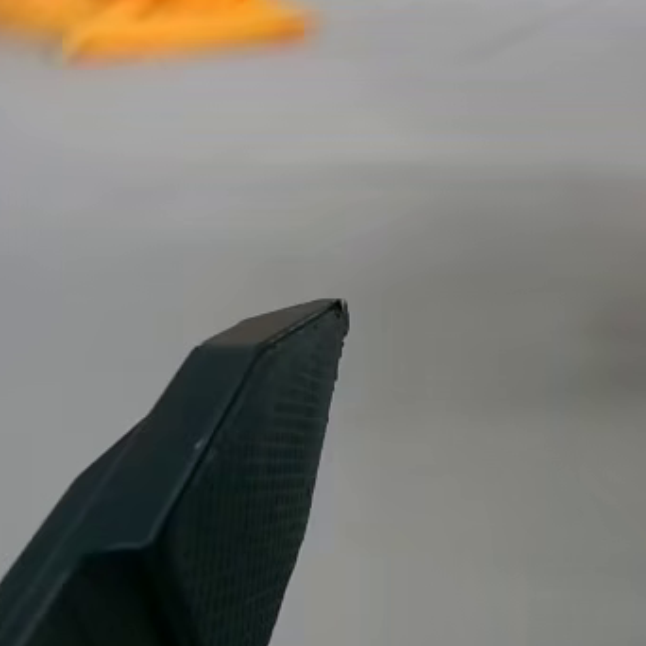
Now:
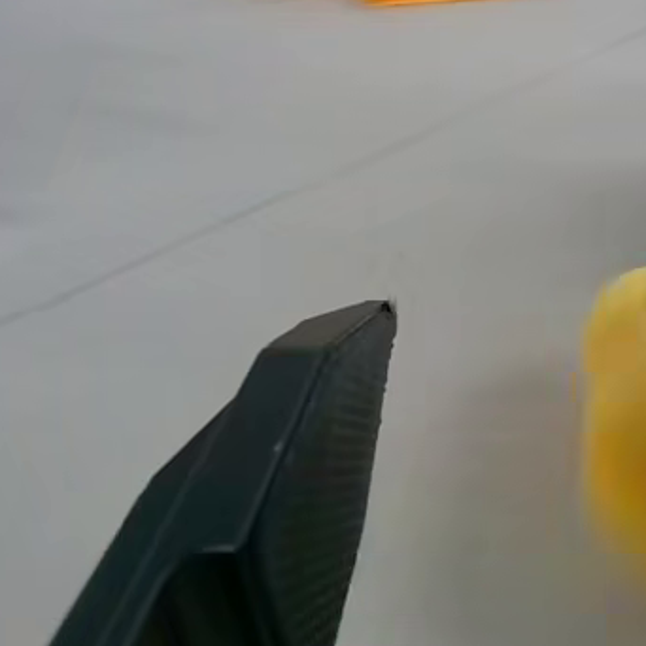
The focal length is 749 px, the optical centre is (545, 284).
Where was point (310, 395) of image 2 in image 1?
on the gripper
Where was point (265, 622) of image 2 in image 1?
on the gripper
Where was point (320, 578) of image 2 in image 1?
on the gripper
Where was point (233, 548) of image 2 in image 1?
on the gripper
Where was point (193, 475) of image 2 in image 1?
on the gripper
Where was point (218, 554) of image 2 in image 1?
on the gripper
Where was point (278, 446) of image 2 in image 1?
on the gripper
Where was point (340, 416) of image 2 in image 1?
on the gripper
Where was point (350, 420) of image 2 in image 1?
on the gripper
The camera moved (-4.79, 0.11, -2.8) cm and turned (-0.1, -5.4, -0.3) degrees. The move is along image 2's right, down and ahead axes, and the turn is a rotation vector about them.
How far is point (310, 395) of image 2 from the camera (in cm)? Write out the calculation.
Match in image 1: it moves with the camera, so can't triangulate
Estimated depth ≈ 7.0 cm
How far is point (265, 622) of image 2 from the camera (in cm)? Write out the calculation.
Match in image 1: it moves with the camera, so can't triangulate
Estimated depth ≈ 6.1 cm
